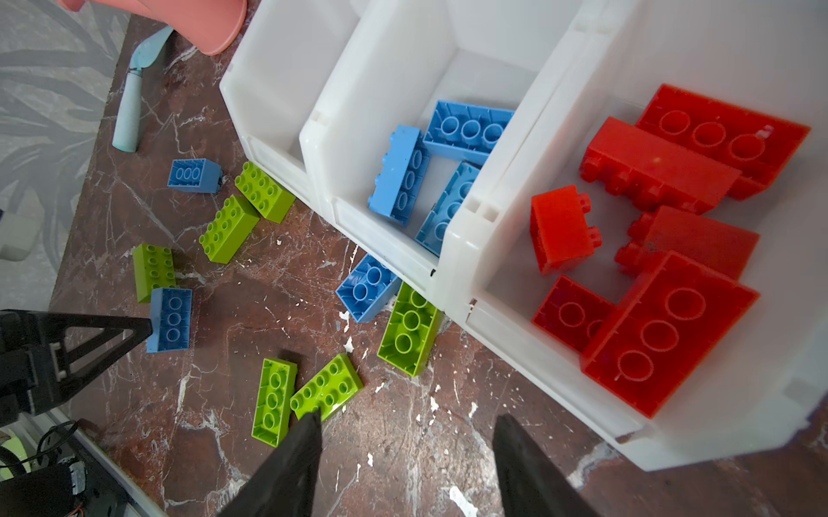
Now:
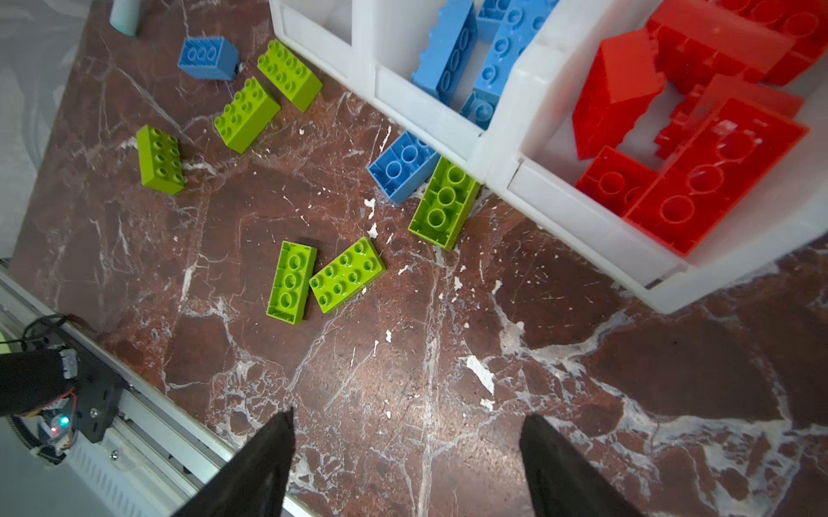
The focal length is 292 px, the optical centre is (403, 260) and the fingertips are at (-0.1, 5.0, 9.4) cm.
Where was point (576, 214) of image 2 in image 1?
[534, 357]
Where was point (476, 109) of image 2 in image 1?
[436, 226]
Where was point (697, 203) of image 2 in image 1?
[654, 361]
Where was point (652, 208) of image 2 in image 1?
[610, 360]
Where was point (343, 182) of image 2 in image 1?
[319, 294]
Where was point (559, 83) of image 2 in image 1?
[494, 242]
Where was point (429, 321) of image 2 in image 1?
[409, 445]
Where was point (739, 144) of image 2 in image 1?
[688, 304]
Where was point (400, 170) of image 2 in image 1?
[367, 292]
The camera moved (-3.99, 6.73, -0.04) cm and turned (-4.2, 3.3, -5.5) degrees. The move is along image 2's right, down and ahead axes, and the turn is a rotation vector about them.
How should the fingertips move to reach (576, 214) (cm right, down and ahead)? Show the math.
In image 1: (534, 357)
Lens distortion: small
Without the rotation = (534, 357) rotated by (4.2, -3.3, 5.5) degrees = (503, 343)
Disparity in y = 343 - 214 = 129 px
Pixels from centre = 343 - 260 = 83 px
Depth = (focal length × move down - pixels from centre × move ahead) / disparity = (292 × 6.73 - 83 × (-0.04)) / 129 = (1965.16 - (-3.32)) / 129 = 1968.48 / 129 = 15.3 cm
Right of the camera ≈ 9.1 cm
Down from the camera ≈ -2.2 cm
From the fingertips = (right, down, depth) - fingertips = (9.1, -2.2, 15.3) - (-0.1, 5.0, 9.4) = (9.2, -7.2, 5.9) cm
Between the fingers? no
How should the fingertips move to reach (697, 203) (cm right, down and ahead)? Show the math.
In image 1: (654, 361)
Lens distortion: small
Without the rotation = (654, 361) rotated by (4.2, -3.3, 5.5) degrees = (612, 355)
Disparity in y = 355 - 203 = 152 px
Pixels from centre = 355 - 260 = 95 px
Depth = (focal length × move down - pixels from centre × move ahead) / disparity = (292 × 6.73 - 95 × (-0.04)) / 152 = (1965.16 - (-3.8)) / 152 = 1968.96 / 152 = 13.0 cm
Right of the camera ≈ 13.2 cm
Down from the camera ≈ -2.4 cm
From the fingertips = (right, down, depth) - fingertips = (13.2, -2.4, 13.0) - (-0.1, 5.0, 9.4) = (13.3, -7.4, 3.6) cm
Between the fingers? no
